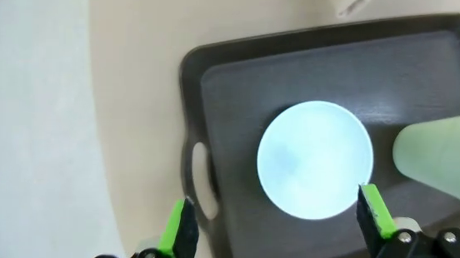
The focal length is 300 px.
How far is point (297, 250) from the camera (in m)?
0.323
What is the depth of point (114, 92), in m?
0.316
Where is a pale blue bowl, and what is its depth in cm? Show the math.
Location: (315, 156)
Edges: (281, 210), (346, 110)
Size in pixels = sqrt((346 - 281)**2 + (210 - 110)**2) = 119 px
Actual size ~ 12.8 cm
Depth = focal length * actual size / size in pixels = 300 * 12.8 / 119 = 32.3 cm
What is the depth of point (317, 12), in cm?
36.0
